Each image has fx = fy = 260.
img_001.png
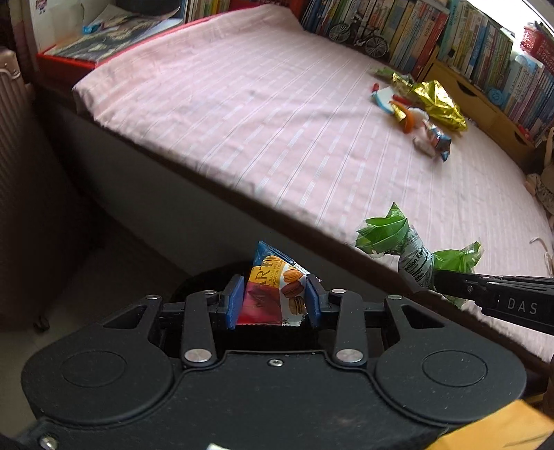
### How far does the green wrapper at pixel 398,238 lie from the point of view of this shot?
It's 19.2 cm away.

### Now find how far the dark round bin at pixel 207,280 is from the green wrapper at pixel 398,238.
Straight line: 34.3 cm.

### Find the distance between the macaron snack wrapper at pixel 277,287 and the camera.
Looks like 14.8 cm.

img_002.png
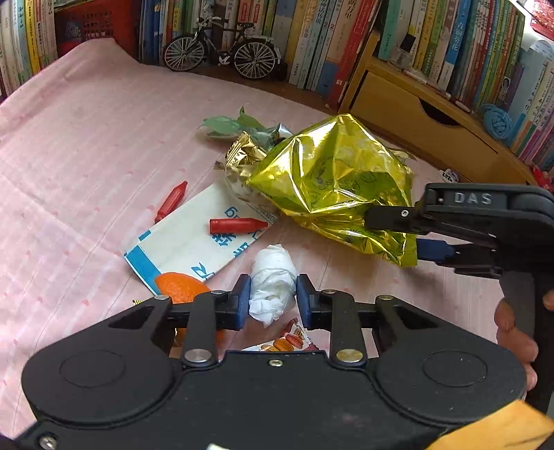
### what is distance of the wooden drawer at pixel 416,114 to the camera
Looks like 28.9 cm.

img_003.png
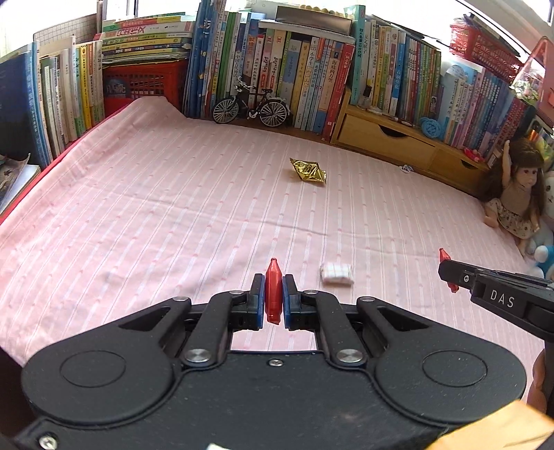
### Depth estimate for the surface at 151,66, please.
Looks like 44.0 cm.

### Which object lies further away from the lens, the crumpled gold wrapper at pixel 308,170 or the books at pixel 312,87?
The books is the farther one.

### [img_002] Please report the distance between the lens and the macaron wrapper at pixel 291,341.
14.0 cm or so.

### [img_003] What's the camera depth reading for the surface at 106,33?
Roughly 40.5 cm.

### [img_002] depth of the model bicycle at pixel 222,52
It's roughly 32.7 cm from the lens.

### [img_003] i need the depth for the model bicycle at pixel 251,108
Roughly 54.7 cm from the viewpoint.

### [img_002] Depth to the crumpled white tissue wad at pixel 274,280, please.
I'd estimate 14.1 cm.

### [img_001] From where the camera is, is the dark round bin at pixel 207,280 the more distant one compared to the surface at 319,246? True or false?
True

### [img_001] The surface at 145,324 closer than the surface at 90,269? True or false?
True

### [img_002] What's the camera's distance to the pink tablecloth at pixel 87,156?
Maybe 21.4 cm.

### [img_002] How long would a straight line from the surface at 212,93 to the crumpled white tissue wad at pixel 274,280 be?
27.1 cm

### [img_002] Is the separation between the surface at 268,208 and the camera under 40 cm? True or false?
True

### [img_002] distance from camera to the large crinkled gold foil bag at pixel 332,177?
19.0 cm, roughly.

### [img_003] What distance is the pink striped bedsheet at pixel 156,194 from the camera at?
Close to 35.4 cm.

